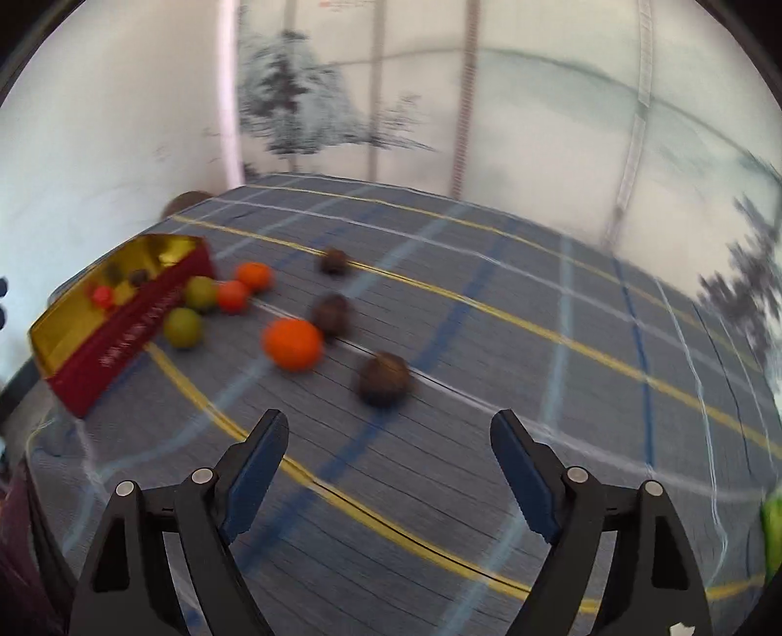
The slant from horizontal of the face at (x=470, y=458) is 0 deg.
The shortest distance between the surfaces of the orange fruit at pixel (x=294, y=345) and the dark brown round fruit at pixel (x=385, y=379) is 3.4 cm.
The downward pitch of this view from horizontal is 39 deg.
